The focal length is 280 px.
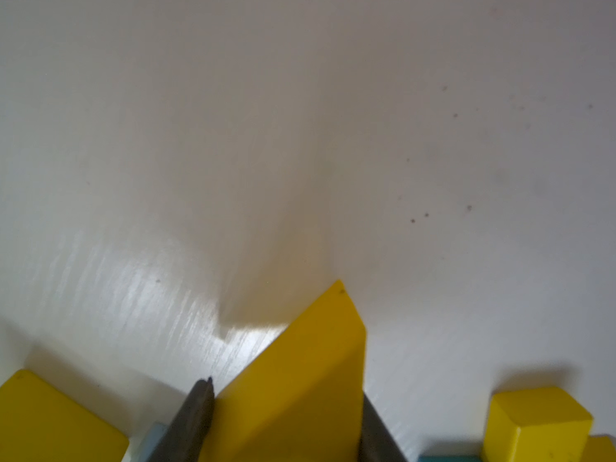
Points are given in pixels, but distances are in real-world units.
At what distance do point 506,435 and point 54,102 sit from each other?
19.8 cm

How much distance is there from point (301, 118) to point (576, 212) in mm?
96

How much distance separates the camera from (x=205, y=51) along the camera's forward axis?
2.93 inches

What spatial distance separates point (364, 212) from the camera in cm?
9.5

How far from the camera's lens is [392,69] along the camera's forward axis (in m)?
0.082

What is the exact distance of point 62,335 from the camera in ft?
0.318

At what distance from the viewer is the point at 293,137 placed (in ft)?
0.278

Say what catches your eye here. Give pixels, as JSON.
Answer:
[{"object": "yellow wedge", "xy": [301, 376]}]

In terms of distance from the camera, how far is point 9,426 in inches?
3.46

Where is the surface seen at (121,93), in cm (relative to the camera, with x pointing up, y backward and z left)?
(3.7, -7.4, 5.4)

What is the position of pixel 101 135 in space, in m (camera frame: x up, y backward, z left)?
(0.027, -0.077, 0.062)

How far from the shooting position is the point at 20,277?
8.7 cm

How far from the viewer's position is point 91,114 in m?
0.075

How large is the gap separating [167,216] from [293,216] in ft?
0.137

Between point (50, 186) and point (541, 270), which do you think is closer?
point (50, 186)

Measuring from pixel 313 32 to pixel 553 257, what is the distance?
0.107 meters

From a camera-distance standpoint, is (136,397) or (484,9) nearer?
(484,9)
